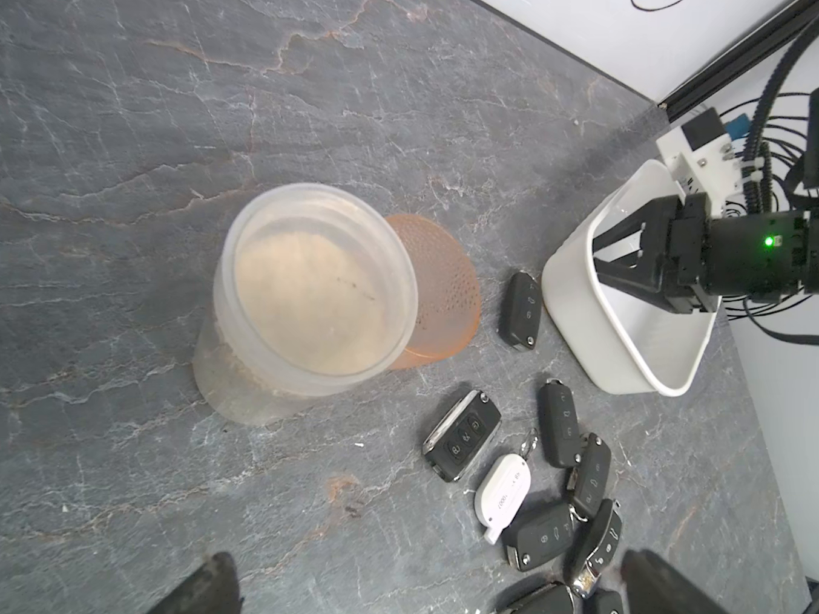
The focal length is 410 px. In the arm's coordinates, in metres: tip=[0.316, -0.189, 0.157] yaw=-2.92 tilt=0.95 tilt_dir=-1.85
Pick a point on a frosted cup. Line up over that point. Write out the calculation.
Frosted cup: pixel (315, 291)
Spot straight below the gripper: (268, 522)
Gap right in the picture ≈ -0.024 m (measured in the arm's xy plane; from this camera angle, the point appears right of the landing spot)
Gap up in the picture ≈ 0.072 m
Picture right, in the arm's axes = (cos(yaw), sin(yaw)) = (cos(-2.92), sin(-2.92)) = (-0.976, -0.220)
Picture up, in the arm's axes = (-sin(yaw), cos(yaw)) = (0.220, -0.976)
Move = gap right × picture right + gap up × picture up = -0.024 × (-0.976, -0.220) + 0.072 × (0.220, -0.976) = (0.039, -0.065) m
Goal = tip + move = (0.316, -0.189) + (0.039, -0.065) = (0.355, -0.254) m
Distance to move = √(0.039² + (-0.065)²) = 0.076 m
Lined up to begin with (within 0.02 m)? 0.076 ≥ 0.02, so no
